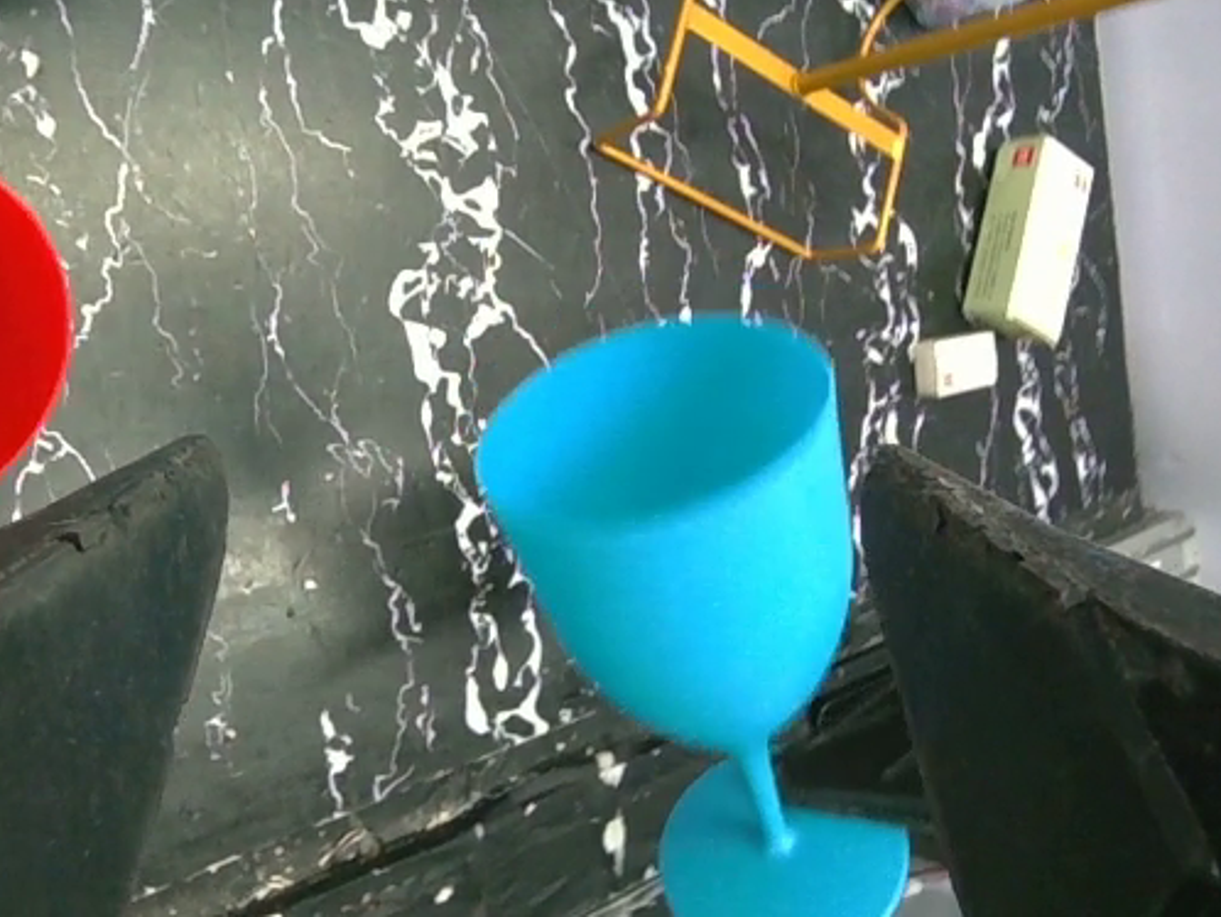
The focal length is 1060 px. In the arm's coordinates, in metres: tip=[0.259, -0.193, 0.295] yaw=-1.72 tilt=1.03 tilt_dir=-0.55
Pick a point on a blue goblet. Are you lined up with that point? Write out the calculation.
Blue goblet: pixel (658, 457)
Where the gripper would land if lowered straight down: (126, 403)
Offset right in the image ~ 0.098 m
Offset up in the image ~ -0.010 m
Image right, in the arm's axes = (cos(yaw), sin(yaw)) = (cos(-1.72), sin(-1.72)) = (-0.149, -0.989)
Image up, in the arm's axes = (-sin(yaw), cos(yaw)) = (0.989, -0.149)
Move = offset right * image right + offset up * image up = 0.098 * (-0.149, -0.989) + (-0.010) * (0.989, -0.149) = (-0.024, -0.095) m
New position = tip + move = (0.259, -0.193) + (-0.024, -0.095) = (0.235, -0.288) m
Distance to move = sqrt((-0.024)**2 + (-0.095)**2) = 0.098 m
Lined up (within 0.02 m)? 0.098 >= 0.02, so no
